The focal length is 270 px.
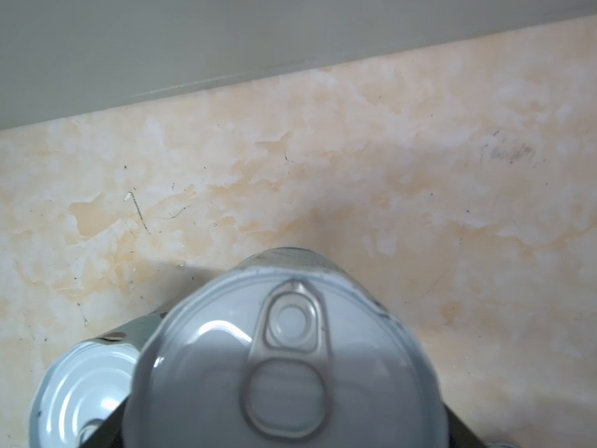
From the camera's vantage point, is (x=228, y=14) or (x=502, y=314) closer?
(x=228, y=14)

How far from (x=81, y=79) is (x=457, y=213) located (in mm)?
260

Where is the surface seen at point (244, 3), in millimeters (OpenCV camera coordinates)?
(-28, -107, 139)

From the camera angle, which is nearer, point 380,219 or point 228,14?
point 228,14

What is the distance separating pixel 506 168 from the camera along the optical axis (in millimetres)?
191

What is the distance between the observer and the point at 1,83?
0.157 meters

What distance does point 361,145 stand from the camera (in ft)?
0.639

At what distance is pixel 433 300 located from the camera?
18.5 cm

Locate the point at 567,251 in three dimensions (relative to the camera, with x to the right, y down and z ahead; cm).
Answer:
(16.8, 1.6, 18.6)

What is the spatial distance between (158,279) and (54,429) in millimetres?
88

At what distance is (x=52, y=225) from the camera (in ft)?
0.645

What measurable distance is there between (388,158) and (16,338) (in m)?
0.298

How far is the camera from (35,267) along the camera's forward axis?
19.4 cm

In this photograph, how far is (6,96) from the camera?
0.169 metres

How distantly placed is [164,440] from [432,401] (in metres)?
0.062

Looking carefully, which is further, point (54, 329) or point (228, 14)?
point (54, 329)

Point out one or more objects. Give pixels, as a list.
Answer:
- short white-lidded pull-tab can (281, 368)

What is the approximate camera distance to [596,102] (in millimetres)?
193
